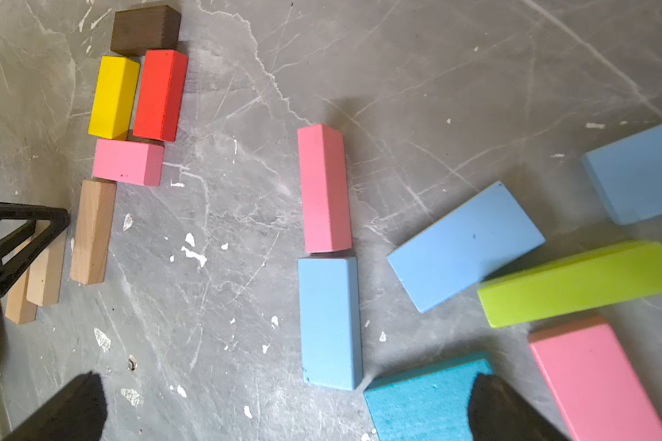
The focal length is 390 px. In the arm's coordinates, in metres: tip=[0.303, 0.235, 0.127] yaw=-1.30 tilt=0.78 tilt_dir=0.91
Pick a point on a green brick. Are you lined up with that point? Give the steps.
Green brick: at (574, 286)
Where the gripper would land if lowered straight down: (399, 312)
Offset right in the image ≈ 0.069 m
Offset up in the image ≈ 0.021 m
Image right, in the arm's axes = (cos(yaw), sin(yaw)) = (cos(-1.30), sin(-1.30)) = (0.267, -0.964)
Image up, in the arm's axes = (-sin(yaw), cos(yaw)) = (0.964, 0.267)
Move = offset right × image right + offset up × image up = 0.069 × (0.267, -0.964) + 0.021 × (0.964, 0.267) = (0.039, -0.061) m
Goal = tip + move = (0.303, 0.235) + (0.039, -0.061) = (0.342, 0.174) m
Length of the move = √(0.039² + (-0.061)²) = 0.072 m
Lined up (within 0.02 m)? 0.072 ≥ 0.02, so no
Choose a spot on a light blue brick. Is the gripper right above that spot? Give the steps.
Light blue brick: at (330, 321)
Where the gripper would land if lowered straight down: (399, 312)
Offset right in the image ≈ -0.031 m
Offset up in the image ≈ -0.004 m
Image right, in the arm's axes = (cos(yaw), sin(yaw)) = (cos(-1.30), sin(-1.30)) = (0.267, -0.964)
Image up, in the arm's axes = (-sin(yaw), cos(yaw)) = (0.964, 0.267)
Move = offset right × image right + offset up × image up = -0.031 × (0.267, -0.964) + (-0.004) × (0.964, 0.267) = (-0.012, 0.029) m
Goal = tip + move = (0.303, 0.235) + (-0.012, 0.029) = (0.291, 0.264) m
Length of the move = √((-0.012)² + 0.029²) = 0.031 m
Lined up (within 0.02 m)? 0.031 ≥ 0.02, so no
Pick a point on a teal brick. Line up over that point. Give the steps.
Teal brick: at (423, 417)
Where the gripper would land if lowered straight down: (399, 312)
Offset right in the image ≈ 0.012 m
Offset up in the image ≈ -0.038 m
Image right, in the arm's axes = (cos(yaw), sin(yaw)) = (cos(-1.30), sin(-1.30)) = (0.267, -0.964)
Image up, in the arm's axes = (-sin(yaw), cos(yaw)) = (0.964, 0.267)
Move = offset right × image right + offset up × image up = 0.012 × (0.267, -0.964) + (-0.038) × (0.964, 0.267) = (-0.033, -0.022) m
Goal = tip + move = (0.303, 0.235) + (-0.033, -0.022) = (0.270, 0.213) m
Length of the move = √((-0.033)² + (-0.022)²) = 0.040 m
Already lined up (within 0.02 m)? 0.040 ≥ 0.02, so no
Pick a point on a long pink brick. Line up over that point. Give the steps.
Long pink brick: at (321, 187)
Where the gripper would land if lowered straight down: (399, 312)
Offset right in the image ≈ -0.029 m
Offset up in the image ≈ 0.059 m
Image right, in the arm's axes = (cos(yaw), sin(yaw)) = (cos(-1.30), sin(-1.30)) = (0.267, -0.964)
Image up, in the arm's axes = (-sin(yaw), cos(yaw)) = (0.964, 0.267)
Move = offset right × image right + offset up × image up = -0.029 × (0.267, -0.964) + 0.059 × (0.964, 0.267) = (0.049, 0.044) m
Goal = tip + move = (0.303, 0.235) + (0.049, 0.044) = (0.352, 0.279) m
Length of the move = √(0.049² + 0.044²) = 0.066 m
Already lined up (within 0.02 m)? 0.066 ≥ 0.02, so no
